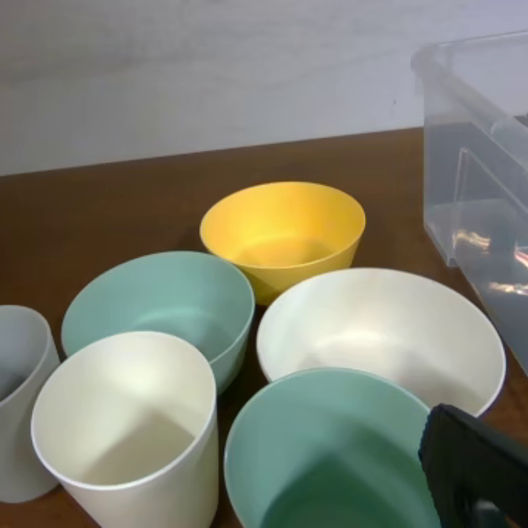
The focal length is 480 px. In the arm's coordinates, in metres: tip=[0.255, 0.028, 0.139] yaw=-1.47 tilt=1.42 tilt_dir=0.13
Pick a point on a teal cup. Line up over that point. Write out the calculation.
Teal cup: at (324, 471)
Where the gripper would land: below the picture
Error right in the picture ≈ 0.038 m
Error up in the picture ≈ 0.064 m
Picture right, in the arm's axes = (cos(yaw), sin(yaw)) = (cos(-1.47), sin(-1.47)) = (0.101, -0.995)
Picture up, in the arm's axes = (-sin(yaw), cos(yaw)) = (0.995, 0.101)
Move = error right × picture right + error up × picture up = 0.038 × (0.101, -0.995) + 0.064 × (0.995, 0.101) = (0.068, -0.031) m
Target = tip + move = (0.255, 0.028) + (0.068, -0.031) = (0.323, -0.003) m
Length of the move = √(0.068² + (-0.031)²) = 0.075 m
Lined up already (within 0.02 m)? 0.075 ≥ 0.02, so no
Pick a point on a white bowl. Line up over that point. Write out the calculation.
White bowl: at (377, 321)
Where the gripper would land: below the picture
Error right in the picture ≈ 0.090 m
Error up in the picture ≈ 0.164 m
Picture right, in the arm's axes = (cos(yaw), sin(yaw)) = (cos(-1.47), sin(-1.47)) = (0.101, -0.995)
Picture up, in the arm's axes = (-sin(yaw), cos(yaw)) = (0.995, 0.101)
Move = error right × picture right + error up × picture up = 0.090 × (0.101, -0.995) + 0.164 × (0.995, 0.101) = (0.172, -0.073) m
Target = tip + move = (0.255, 0.028) + (0.172, -0.073) = (0.427, -0.045) m
Length of the move = √(0.172² + (-0.073)²) = 0.187 m
Lined up already (within 0.02 m)? 0.187 ≥ 0.02, so no
